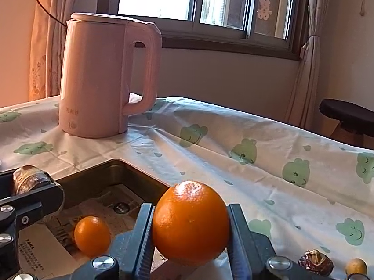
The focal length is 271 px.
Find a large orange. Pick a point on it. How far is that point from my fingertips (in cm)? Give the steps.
Where the fingertips would meet: pixel (190, 215), depth ≈ 12.9 cm
Large orange: pixel (190, 224), depth ≈ 9.8 cm
Ahead = object depth - fingertip depth = 9.8 - 12.9 = -3.1 cm
Right of the fingertips ≈ 0.0 cm
Down from the fingertips ≈ -0.5 cm
Distance = √(ahead² + right² + down²) = √((-3.1)² + 0.0² + (-0.5)²) = 3.1 cm
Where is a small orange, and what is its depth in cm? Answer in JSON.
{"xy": [91, 235], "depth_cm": 21.8}
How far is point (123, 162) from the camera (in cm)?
31.2
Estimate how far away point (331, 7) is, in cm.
207.7
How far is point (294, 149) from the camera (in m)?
0.416
